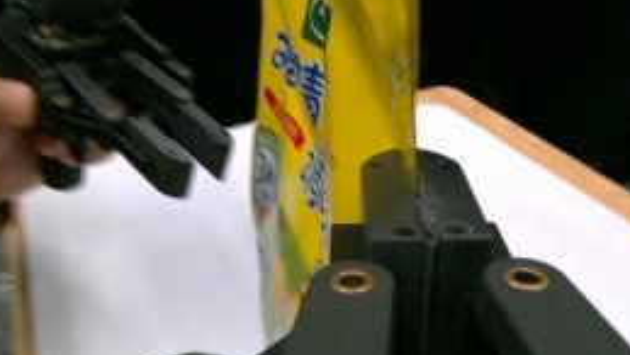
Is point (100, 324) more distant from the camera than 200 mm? yep
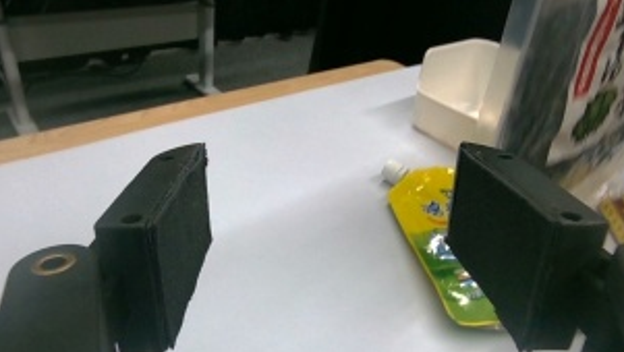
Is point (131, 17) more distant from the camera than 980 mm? yep
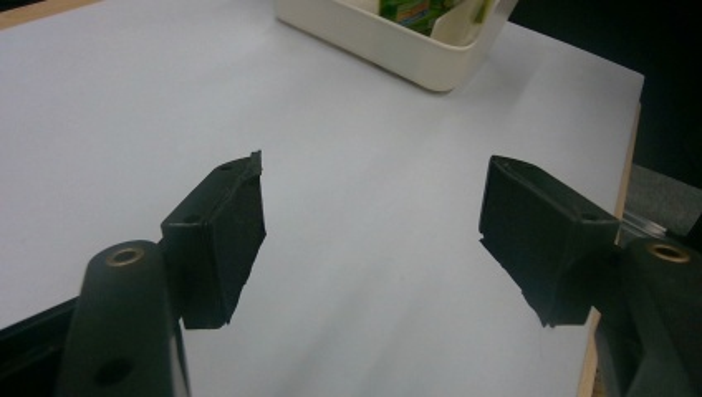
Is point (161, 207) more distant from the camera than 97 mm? yep
